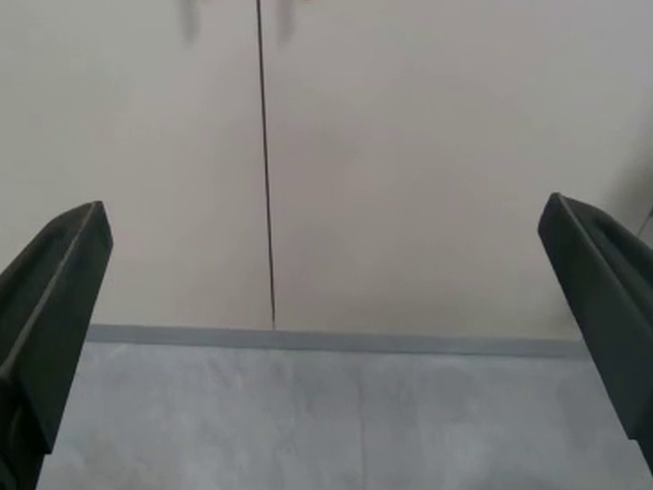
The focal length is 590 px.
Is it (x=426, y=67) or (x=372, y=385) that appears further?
(x=372, y=385)

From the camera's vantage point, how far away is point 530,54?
0.499 metres

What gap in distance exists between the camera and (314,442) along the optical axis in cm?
74.9

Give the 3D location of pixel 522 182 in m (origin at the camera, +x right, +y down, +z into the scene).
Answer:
(0.195, -0.063, 0.593)

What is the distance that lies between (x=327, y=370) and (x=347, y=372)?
2.8 centimetres

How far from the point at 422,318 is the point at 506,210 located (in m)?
0.188

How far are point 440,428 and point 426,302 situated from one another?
18.1 centimetres

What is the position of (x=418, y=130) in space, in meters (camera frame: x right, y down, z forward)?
(0.085, -0.107, 0.547)

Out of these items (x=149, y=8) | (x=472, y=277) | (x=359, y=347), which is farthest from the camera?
(x=359, y=347)

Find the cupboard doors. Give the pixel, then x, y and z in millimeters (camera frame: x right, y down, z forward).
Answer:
[431, 112], at (94, -121, 534)

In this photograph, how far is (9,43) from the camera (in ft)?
1.552

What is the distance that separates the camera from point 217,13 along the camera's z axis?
462mm

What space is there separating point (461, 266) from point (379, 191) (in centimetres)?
15.1

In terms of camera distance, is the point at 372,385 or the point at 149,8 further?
the point at 372,385

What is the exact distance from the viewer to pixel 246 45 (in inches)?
18.97

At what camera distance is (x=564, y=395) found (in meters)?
0.811

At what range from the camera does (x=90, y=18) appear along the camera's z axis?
1.513ft

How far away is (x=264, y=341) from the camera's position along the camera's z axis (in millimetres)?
823
